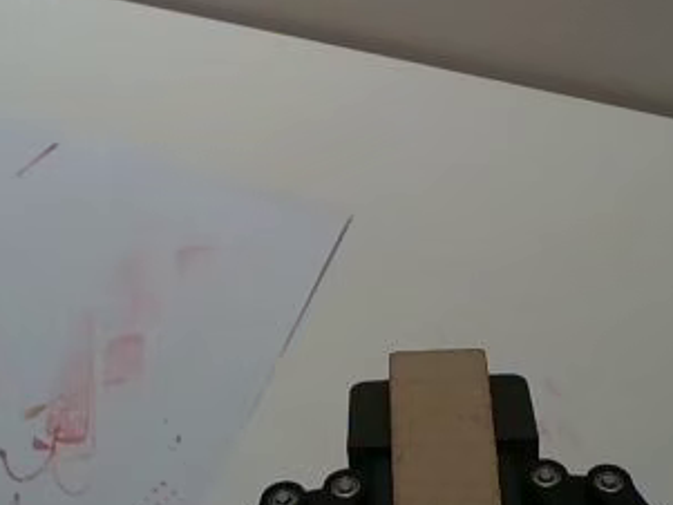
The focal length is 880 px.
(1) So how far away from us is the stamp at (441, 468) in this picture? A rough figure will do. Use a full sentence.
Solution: Relative to the camera, the stamp at (441, 468) sits at a depth of 15 cm.
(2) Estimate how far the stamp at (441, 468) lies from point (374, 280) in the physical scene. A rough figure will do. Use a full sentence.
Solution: The estimated distance from the stamp at (441, 468) to point (374, 280) is 18 cm.
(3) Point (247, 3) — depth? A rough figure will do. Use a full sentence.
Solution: In this image, the depth of point (247, 3) is roughly 43 cm.
